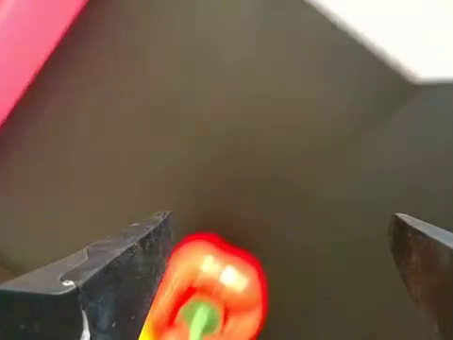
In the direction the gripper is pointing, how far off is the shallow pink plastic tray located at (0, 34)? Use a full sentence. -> Along the tool axis, the shallow pink plastic tray sits beyond the tool tip by 9.7 centimeters.
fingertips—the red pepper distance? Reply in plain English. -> Straight-line range from the fingertips to the red pepper: 12.4 centimeters.
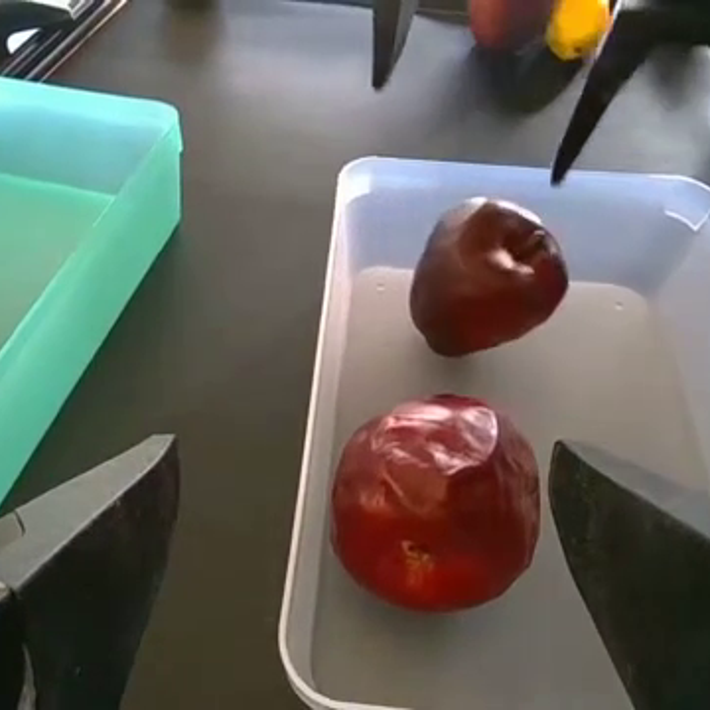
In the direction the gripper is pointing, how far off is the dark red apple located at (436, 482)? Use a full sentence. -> Along the tool axis, the dark red apple located at (436, 482) sits beyond the tool tip by 7.3 centimeters.
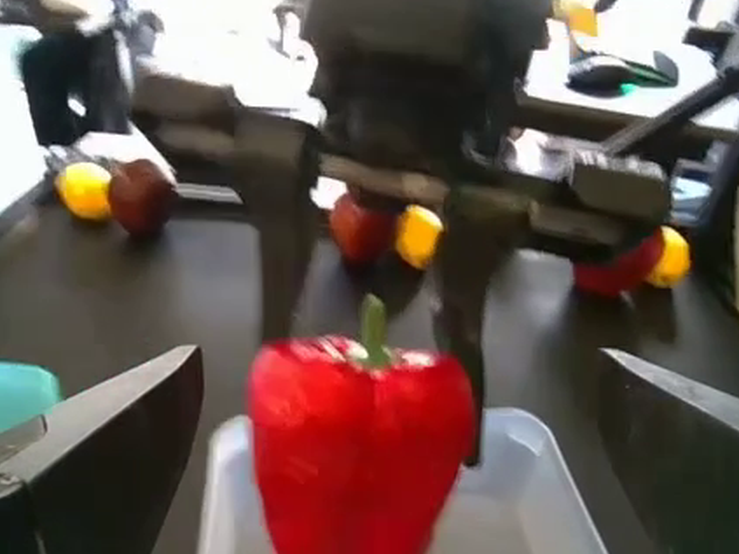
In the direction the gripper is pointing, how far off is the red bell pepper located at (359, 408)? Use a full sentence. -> Along the tool axis, the red bell pepper located at (359, 408) sits beyond the tool tip by 2.0 centimeters.
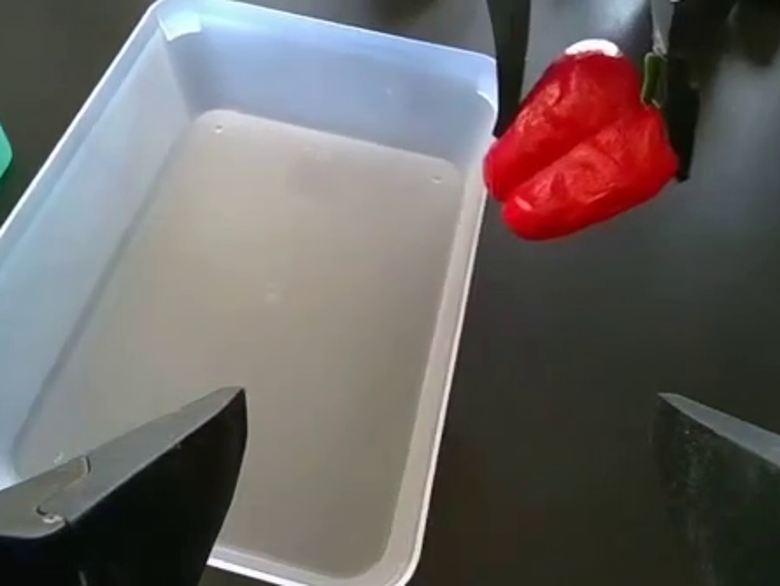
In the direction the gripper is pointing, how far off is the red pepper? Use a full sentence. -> Along the tool axis, the red pepper sits beyond the tool tip by 12.5 centimeters.
